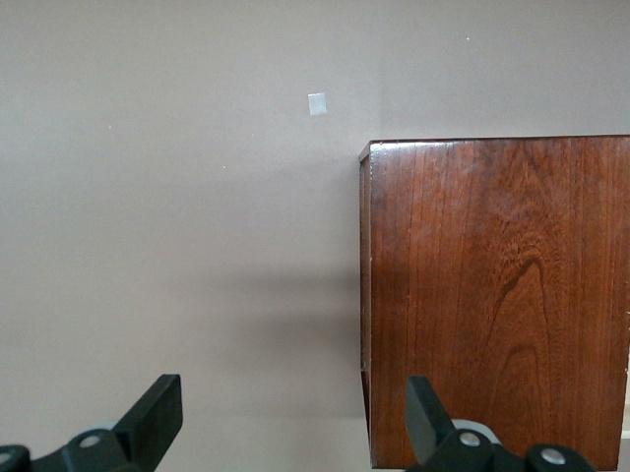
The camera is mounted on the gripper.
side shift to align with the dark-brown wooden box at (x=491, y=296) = right 18 cm
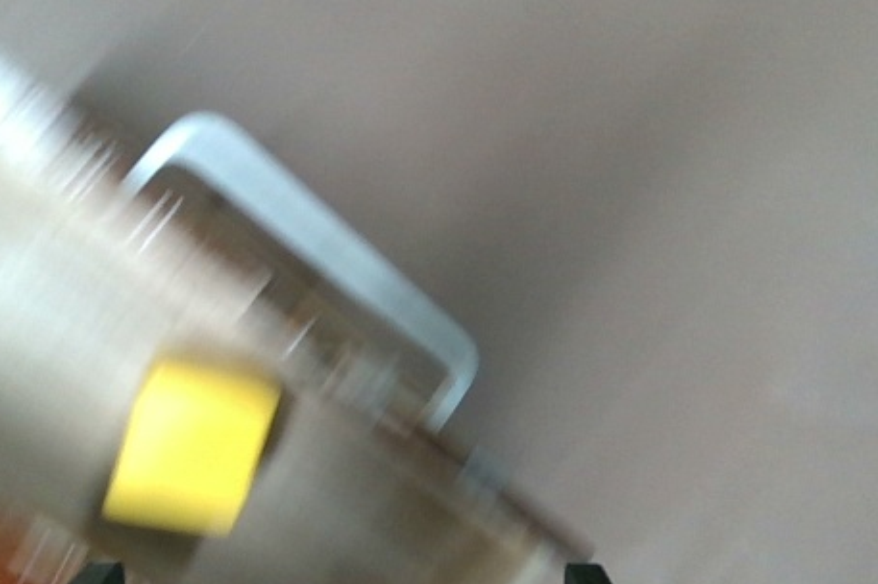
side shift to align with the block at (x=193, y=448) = left 7 cm
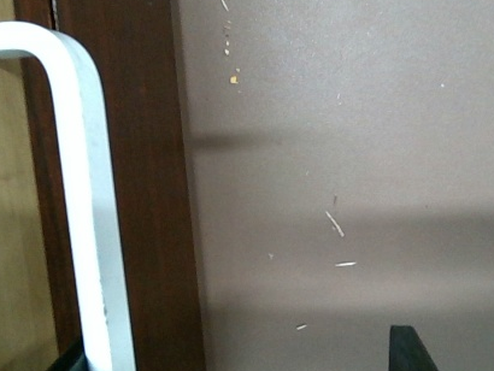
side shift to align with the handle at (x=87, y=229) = left 4 cm
